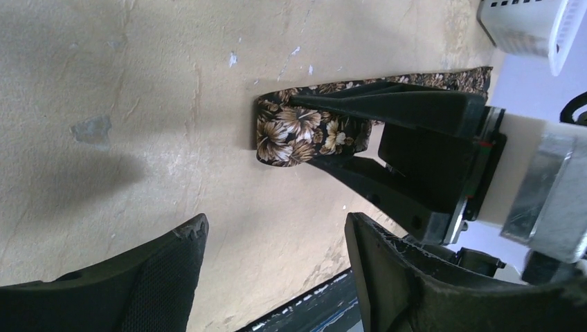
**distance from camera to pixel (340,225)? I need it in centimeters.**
34.1 centimeters

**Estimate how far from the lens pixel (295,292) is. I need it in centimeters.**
31.8 centimeters

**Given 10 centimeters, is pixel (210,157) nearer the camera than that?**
No

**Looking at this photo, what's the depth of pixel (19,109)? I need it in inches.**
4.6 inches

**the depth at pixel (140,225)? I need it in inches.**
6.7 inches

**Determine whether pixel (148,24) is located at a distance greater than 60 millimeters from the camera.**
Yes

